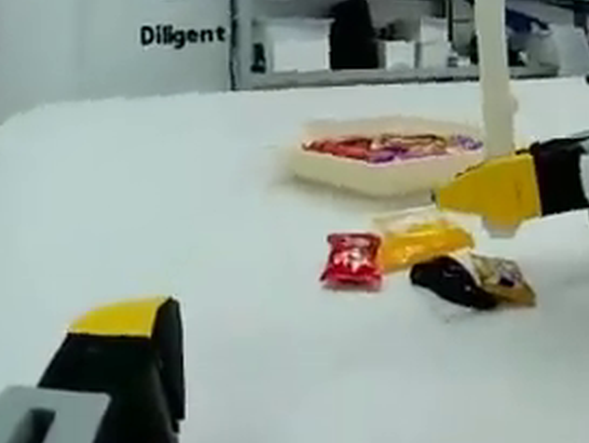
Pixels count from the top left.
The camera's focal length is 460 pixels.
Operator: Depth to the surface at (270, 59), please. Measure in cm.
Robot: 219.1 centimetres.
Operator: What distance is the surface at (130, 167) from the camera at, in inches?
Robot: 18.4 inches.
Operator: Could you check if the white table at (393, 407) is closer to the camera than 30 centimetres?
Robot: Yes.
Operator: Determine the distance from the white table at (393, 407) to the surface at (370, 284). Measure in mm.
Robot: 87 millimetres.
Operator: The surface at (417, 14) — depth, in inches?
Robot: 108.0 inches.
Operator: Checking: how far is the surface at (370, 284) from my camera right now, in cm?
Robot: 23.2 centimetres.
